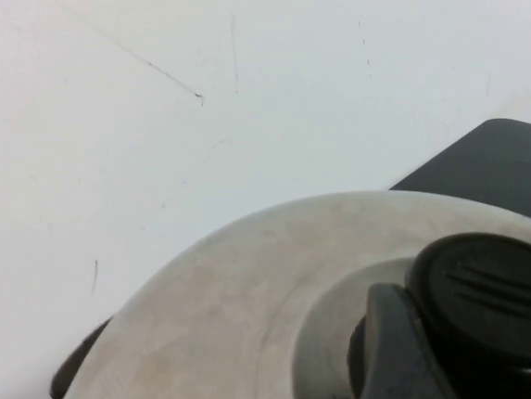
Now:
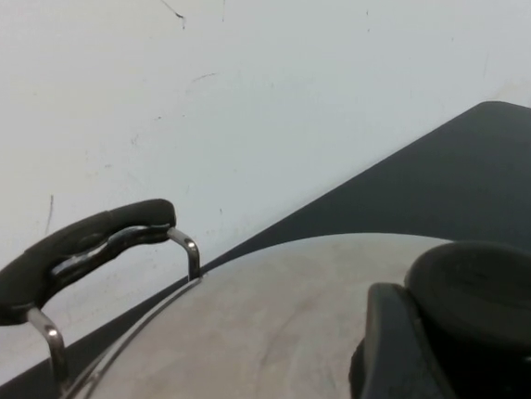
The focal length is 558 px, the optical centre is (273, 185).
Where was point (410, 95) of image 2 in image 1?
[413, 125]
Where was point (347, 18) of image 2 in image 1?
[349, 69]
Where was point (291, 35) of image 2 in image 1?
[298, 93]
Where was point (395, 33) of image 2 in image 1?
[395, 74]
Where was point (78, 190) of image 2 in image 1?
[117, 253]
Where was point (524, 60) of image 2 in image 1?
[527, 75]
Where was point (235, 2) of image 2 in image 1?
[246, 75]
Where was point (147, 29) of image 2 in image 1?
[171, 111]
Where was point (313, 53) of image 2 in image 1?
[319, 105]
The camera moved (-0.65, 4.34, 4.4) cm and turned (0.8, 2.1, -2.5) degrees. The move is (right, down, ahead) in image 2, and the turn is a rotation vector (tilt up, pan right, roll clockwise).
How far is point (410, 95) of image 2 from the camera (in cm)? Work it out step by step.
Same point in image 1: (413, 125)
Lens distortion: small
Without the rotation = (413, 125) rotated by (-0.8, -2.1, 2.5) degrees = (394, 139)
Shift in y = 139 − 95 = 44 px
Pixels from centre = 139 − 185 = -46 px
Depth = (focal length × move down − pixels from centre × move ahead) / shift = (558 × 4.34 − (-46) × 4.4) / 44 = (2421.72 − (-202.4)) / 44 = 2624.12 / 44 = 59.6 cm
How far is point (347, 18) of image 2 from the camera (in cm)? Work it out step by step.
Same point in image 1: (349, 69)
Lens distortion: small
Without the rotation = (349, 69) rotated by (-0.8, -2.1, 2.5) degrees = (333, 81)
Shift in y = 81 − 18 = 63 px
Pixels from centre = 81 − 185 = -104 px
Depth = (focal length × move down − pixels from centre × move ahead) / shift = (558 × 4.34 − (-104) × 4.4) / 63 = (2421.72 − (-457.6)) / 63 = 2879.32 / 63 = 45.7 cm
